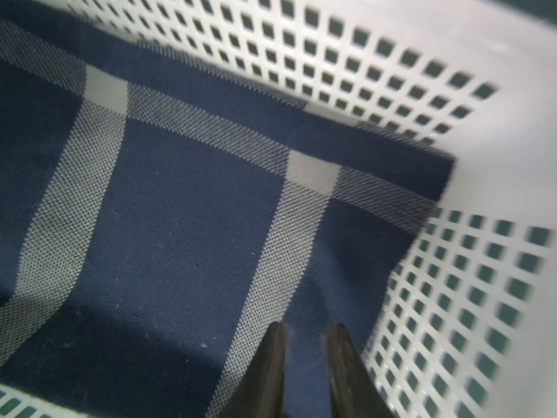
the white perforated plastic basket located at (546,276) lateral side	Right
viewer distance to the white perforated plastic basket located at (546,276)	8.3 centimetres
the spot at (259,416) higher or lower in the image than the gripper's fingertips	Lower
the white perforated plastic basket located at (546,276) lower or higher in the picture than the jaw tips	Higher
